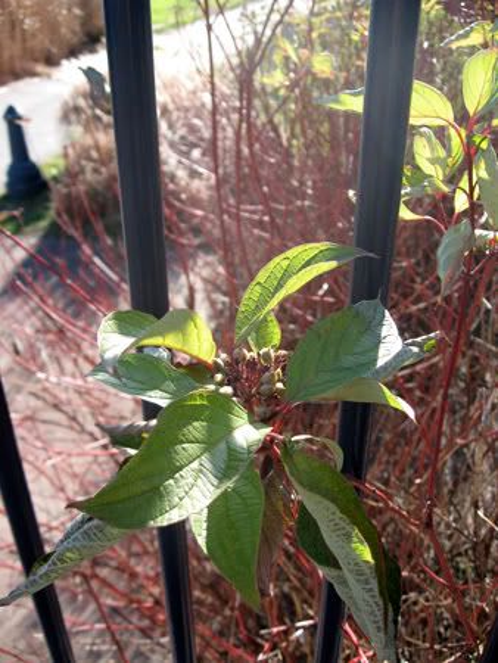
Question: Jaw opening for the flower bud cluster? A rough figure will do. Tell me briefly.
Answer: That'd be about 0.03 m.

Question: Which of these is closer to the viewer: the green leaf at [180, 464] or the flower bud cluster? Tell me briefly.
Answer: The green leaf is closer to the camera.

